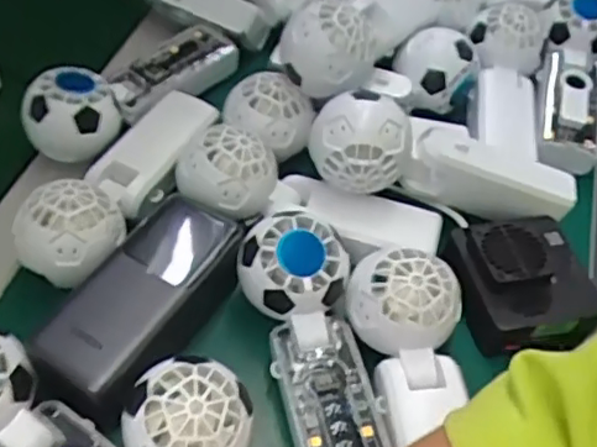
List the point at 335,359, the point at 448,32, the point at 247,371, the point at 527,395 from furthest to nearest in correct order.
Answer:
the point at 448,32, the point at 247,371, the point at 335,359, the point at 527,395

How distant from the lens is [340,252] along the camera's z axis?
1.341ft

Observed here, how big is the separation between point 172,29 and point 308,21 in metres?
0.183

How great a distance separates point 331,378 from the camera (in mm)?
387

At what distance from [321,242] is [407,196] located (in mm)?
99

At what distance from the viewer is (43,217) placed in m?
0.401

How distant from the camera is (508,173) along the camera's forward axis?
1.502 ft

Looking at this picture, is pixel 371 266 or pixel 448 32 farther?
pixel 448 32

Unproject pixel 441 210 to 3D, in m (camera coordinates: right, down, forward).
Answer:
(0.095, -0.009, 0.479)

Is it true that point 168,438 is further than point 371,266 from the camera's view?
No

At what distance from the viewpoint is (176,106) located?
0.507m

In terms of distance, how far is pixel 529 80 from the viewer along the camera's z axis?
1.881ft

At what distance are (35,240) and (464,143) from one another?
26.6 centimetres

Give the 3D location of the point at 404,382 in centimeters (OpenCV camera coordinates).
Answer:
(5.7, 8.5, 38.3)

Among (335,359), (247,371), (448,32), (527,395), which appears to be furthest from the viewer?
(448,32)

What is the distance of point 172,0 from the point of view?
574 millimetres

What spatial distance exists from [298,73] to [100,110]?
134mm

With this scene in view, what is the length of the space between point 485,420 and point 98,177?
296 millimetres

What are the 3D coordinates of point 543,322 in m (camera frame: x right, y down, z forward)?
(0.140, 0.057, 0.416)

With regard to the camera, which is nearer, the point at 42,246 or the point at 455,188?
the point at 42,246

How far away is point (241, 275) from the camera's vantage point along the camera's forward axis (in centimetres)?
41.0

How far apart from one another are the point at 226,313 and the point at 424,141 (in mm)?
163

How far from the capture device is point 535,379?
270 millimetres
